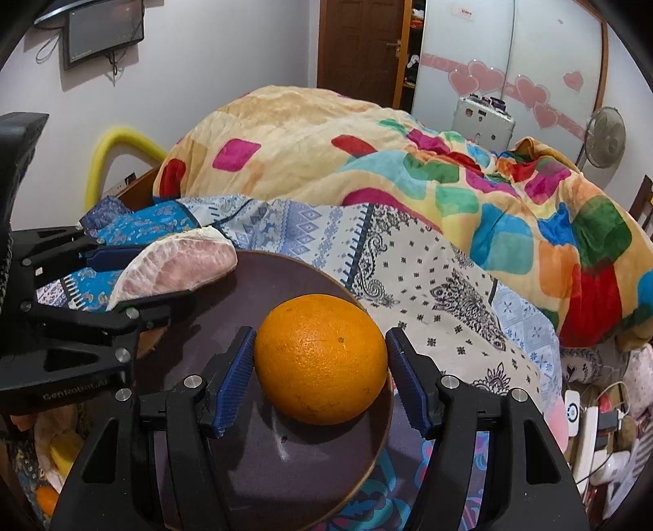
the surface at [481, 211] depth value ... 324 mm.
farther from viewpoint the surface at [176, 369] vs the orange @ [320, 357] ... The surface at [176, 369].
dist the orange @ [320, 357] to the dark brown plate @ [261, 458] ... 72 mm.
spatial distance the surface at [402, 97] to the surface at [147, 132] ... 1650 mm.
viewer distance to the dark brown plate @ [261, 458] ... 103 mm.
farther target (the surface at [147, 132], the surface at [528, 238]) ... The surface at [147, 132].
measured distance the surface at [481, 211] to the surface at [176, 369] ... 420 mm.
